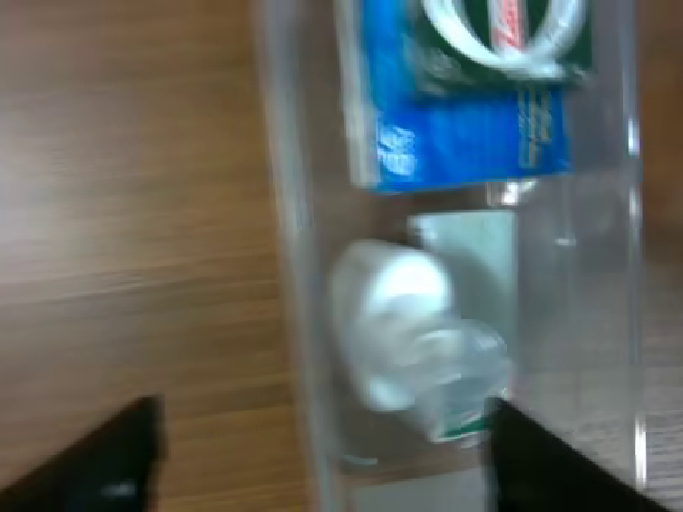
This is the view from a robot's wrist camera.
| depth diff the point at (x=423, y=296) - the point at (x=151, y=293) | -0.09 m |
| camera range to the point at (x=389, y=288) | 0.16 m |
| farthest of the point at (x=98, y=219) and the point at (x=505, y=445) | the point at (x=98, y=219) |
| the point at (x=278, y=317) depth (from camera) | 0.26 m |
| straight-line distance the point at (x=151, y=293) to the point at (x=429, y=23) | 0.19 m |
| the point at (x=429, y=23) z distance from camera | 0.16 m |
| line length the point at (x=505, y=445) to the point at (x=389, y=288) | 0.08 m |
